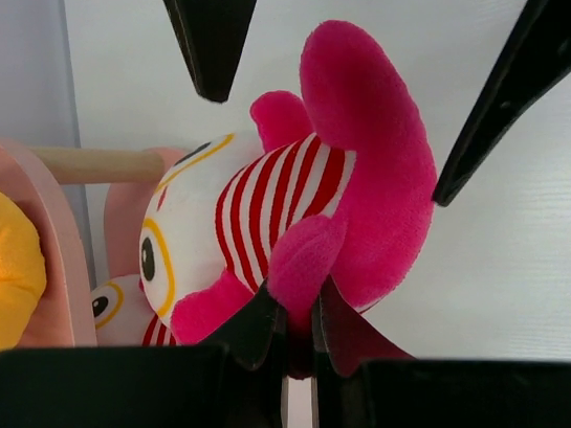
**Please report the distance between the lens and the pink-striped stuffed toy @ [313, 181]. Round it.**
0.14 m

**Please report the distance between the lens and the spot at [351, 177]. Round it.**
0.14 m

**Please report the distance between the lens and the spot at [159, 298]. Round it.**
0.21 m

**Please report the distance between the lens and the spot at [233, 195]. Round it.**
0.18 m

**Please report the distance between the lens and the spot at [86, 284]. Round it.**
0.25 m

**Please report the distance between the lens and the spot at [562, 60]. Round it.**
0.07 m

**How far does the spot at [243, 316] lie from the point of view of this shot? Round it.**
0.10 m

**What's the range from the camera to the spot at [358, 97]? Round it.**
0.14 m

